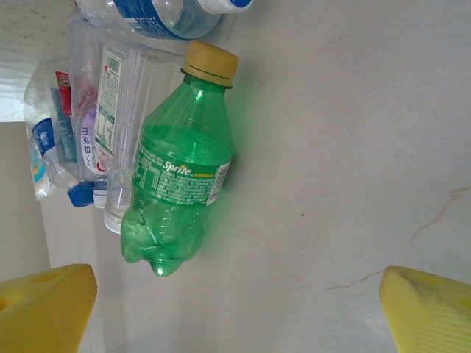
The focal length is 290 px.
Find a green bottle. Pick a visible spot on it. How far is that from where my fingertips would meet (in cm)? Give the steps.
Where the fingertips would meet: at (238, 279), depth ≈ 9.4 cm
Green bottle: at (180, 184), depth ≈ 17.1 cm
Forward = object depth − fingertip depth = 17.1 − 9.4 = 7.7 cm
Right of the fingertips ≈ -3.3 cm
Down from the fingertips ≈ -2.9 cm
Distance = √(forward² + right² + down²) = √(7.7² + (-3.3)² + (-2.9)²) = 8.9 cm
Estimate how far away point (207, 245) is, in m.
0.237
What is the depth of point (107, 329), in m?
0.407
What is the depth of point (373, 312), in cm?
14.9
